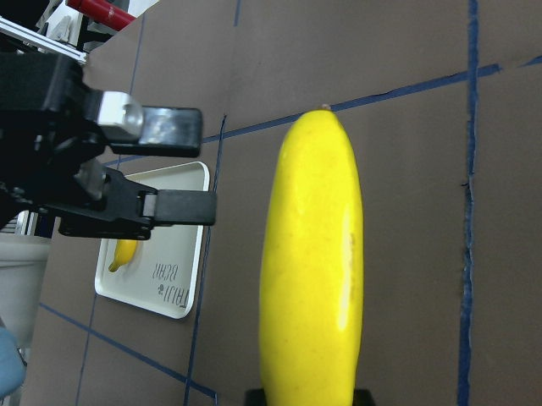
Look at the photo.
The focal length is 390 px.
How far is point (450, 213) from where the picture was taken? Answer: around 377 mm
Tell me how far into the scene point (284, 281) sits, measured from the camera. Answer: around 124 mm
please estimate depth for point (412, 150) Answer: around 417 mm
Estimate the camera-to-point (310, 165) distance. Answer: around 134 mm
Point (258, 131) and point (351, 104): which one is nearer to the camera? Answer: point (351, 104)
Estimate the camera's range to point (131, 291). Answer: around 780 mm
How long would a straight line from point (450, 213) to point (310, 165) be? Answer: around 291 mm
